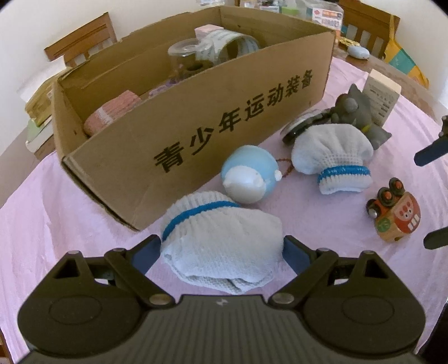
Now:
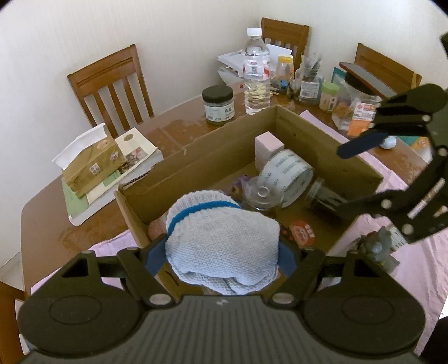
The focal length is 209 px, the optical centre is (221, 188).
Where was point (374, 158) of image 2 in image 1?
[345, 62]
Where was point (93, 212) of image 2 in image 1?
[48, 136]
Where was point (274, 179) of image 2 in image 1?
[209, 47]
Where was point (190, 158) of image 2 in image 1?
[128, 50]
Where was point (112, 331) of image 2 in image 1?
on the gripper
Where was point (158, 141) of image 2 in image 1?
hidden
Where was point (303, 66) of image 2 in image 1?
out of view
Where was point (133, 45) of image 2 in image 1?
[107, 13]
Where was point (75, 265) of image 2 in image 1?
on the gripper
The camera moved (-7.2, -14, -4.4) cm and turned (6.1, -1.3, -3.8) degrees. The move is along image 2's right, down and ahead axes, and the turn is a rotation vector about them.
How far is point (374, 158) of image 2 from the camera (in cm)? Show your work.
Match in image 1: (345, 62)
Lens distortion: too large to triangulate
Depth ≈ 38.2 cm
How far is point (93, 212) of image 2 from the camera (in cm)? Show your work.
Match in image 1: (48, 136)
Lens distortion: too large to triangulate
Depth ≈ 35.7 cm
